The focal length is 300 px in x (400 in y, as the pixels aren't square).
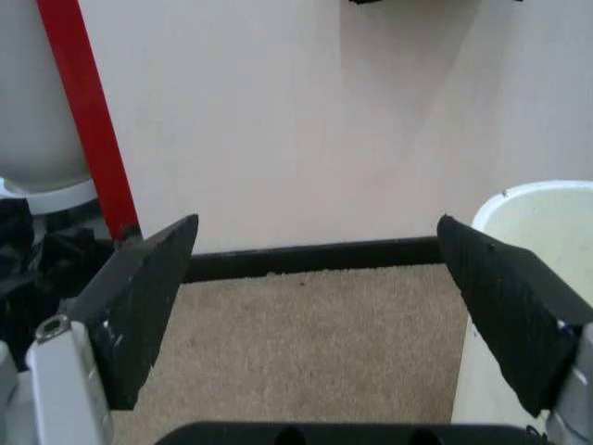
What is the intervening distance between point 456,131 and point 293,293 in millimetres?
392

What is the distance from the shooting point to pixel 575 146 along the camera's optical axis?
562 millimetres

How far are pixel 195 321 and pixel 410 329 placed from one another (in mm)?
421

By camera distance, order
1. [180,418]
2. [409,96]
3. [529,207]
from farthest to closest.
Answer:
[409,96] → [180,418] → [529,207]

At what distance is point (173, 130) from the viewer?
21.62 inches

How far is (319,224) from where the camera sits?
24.88 inches

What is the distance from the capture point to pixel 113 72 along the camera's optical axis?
0.508 meters

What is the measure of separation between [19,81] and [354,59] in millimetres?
747

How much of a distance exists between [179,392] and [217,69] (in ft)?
1.354

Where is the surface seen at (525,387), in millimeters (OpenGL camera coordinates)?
(63, -33, -82)

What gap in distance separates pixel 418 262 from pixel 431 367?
20.2cm

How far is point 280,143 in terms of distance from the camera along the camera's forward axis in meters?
0.561

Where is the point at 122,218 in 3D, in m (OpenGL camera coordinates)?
(-0.447, 0.012, -0.773)

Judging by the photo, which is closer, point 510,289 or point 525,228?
point 510,289

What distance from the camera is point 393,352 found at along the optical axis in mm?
525

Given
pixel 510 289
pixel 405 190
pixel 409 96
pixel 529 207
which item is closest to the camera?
pixel 510 289

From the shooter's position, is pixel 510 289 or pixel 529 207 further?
pixel 529 207

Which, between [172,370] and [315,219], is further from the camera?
[315,219]

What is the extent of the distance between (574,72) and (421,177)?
0.273 metres

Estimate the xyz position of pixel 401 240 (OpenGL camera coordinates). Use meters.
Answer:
(0.230, -0.026, -0.648)

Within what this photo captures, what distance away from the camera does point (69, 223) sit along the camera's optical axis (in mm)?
847

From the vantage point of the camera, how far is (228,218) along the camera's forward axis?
24.55 inches

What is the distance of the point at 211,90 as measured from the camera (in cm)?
52.2
